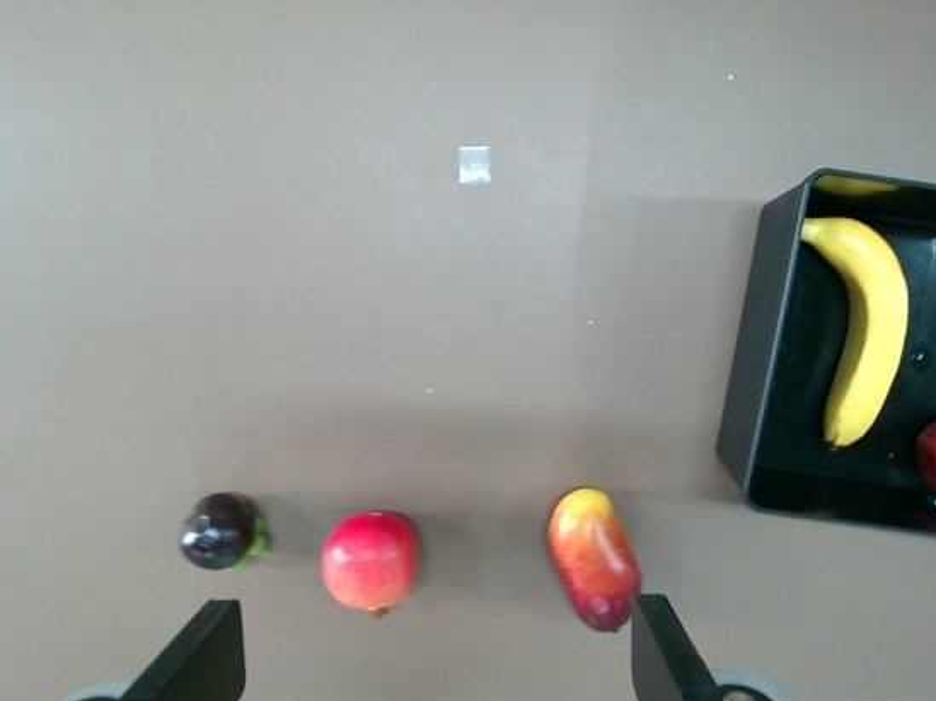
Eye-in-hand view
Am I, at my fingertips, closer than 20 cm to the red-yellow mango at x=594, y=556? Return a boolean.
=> false
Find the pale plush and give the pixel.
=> I'd need a view that shows the pale plush, and this one doesn't.
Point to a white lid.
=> I don't see the white lid anywhere in the frame.
